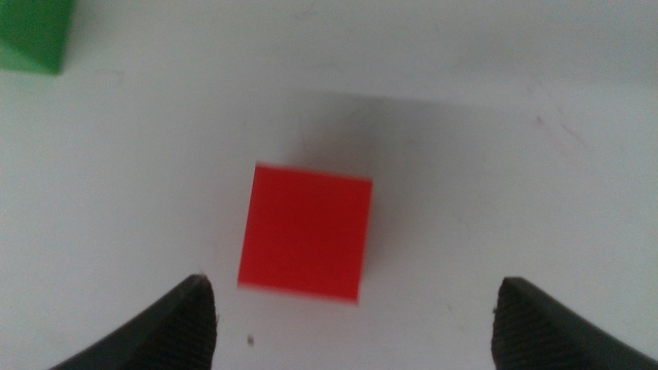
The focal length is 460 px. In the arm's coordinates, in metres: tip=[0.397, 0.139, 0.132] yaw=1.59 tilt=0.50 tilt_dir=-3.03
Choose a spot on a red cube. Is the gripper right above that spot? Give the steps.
Red cube: at (306, 231)
Going straight down, the gripper lands at: (354, 287)
Error right in the picture ≈ -0.019 m
Error up in the picture ≈ 0.022 m
Picture right, in the arm's axes = (cos(yaw), sin(yaw)) = (cos(1.59), sin(1.59)) = (-0.019, 1.000)
Picture up, in the arm's axes = (-sin(yaw), cos(yaw)) = (-1.000, -0.019)
Move = error right × picture right + error up × picture up = -0.019 × (-0.019, 1.000) + 0.022 × (-1.000, -0.019) = (-0.022, -0.019) m
Target = tip + move = (0.397, 0.139) + (-0.022, -0.019) = (0.375, 0.120) m
Length of the move = √((-0.022)² + (-0.019)²) = 0.029 m
Lined up (within 0.02 m)? 0.029 ≥ 0.02, so no
